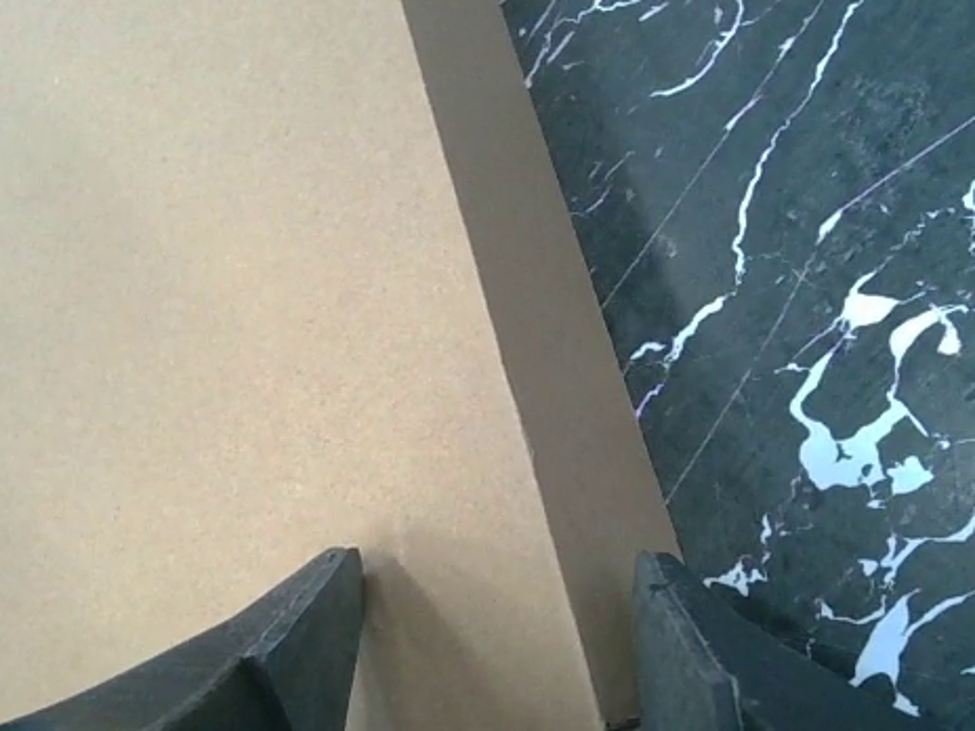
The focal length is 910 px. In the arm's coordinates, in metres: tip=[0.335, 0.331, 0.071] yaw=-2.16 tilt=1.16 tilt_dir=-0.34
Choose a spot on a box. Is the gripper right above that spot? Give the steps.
Box: pixel (227, 337)
Where the gripper would land: (493, 570)
Offset right in the image ≈ -0.055 m
Offset up in the image ≈ 0.048 m
Image right, in the arm's axes = (cos(yaw), sin(yaw)) = (cos(-2.16), sin(-2.16)) = (-0.556, -0.831)
Image up, in the arm's axes = (-sin(yaw), cos(yaw)) = (0.831, -0.556)
Move = offset right * image right + offset up * image up = -0.055 * (-0.556, -0.831) + 0.048 * (0.831, -0.556) = (0.070, 0.019) m
Goal = tip + move = (0.335, 0.331) + (0.070, 0.019) = (0.405, 0.350) m
Length of the move = sqrt(0.070^2 + 0.019^2) = 0.073 m
Lined up (within 0.02 m)? 0.073 >= 0.02, so no
